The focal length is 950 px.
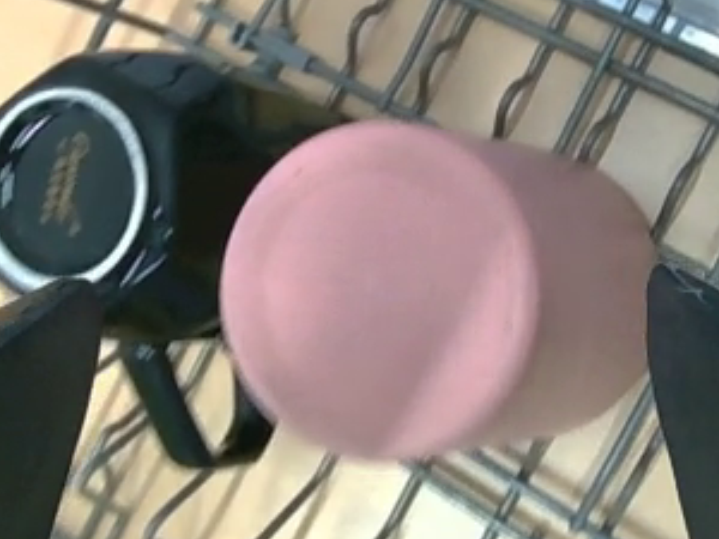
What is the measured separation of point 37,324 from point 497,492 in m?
0.202

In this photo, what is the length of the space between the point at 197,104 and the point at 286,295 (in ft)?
0.219

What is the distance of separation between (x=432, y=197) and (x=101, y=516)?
24.4 cm

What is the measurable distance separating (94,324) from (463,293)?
0.198ft

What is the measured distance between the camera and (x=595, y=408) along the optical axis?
235 mm

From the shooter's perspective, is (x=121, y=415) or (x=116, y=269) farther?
(x=121, y=415)

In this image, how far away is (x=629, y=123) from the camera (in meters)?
0.286

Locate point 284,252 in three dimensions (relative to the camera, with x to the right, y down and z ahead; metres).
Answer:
(-0.013, -0.003, 0.173)

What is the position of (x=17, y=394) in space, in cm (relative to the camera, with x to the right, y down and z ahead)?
(-4.4, 1.6, 12.6)

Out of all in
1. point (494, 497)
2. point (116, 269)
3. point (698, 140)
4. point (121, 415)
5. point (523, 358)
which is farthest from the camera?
point (121, 415)

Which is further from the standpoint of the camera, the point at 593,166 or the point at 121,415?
the point at 121,415

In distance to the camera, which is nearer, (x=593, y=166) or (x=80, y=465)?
(x=593, y=166)

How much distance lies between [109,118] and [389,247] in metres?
0.082

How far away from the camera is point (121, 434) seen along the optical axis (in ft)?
1.164

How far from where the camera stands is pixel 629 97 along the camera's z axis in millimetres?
284

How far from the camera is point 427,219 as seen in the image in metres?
0.162

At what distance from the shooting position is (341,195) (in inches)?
6.58

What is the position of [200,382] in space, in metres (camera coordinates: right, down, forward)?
(-0.056, 0.039, 0.342)

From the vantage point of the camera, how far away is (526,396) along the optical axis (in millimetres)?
169

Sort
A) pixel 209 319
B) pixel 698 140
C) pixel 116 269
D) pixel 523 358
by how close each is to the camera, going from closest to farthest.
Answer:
pixel 523 358 < pixel 116 269 < pixel 209 319 < pixel 698 140

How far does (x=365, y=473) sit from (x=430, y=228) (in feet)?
0.572

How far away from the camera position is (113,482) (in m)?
0.355

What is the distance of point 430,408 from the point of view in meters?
0.164
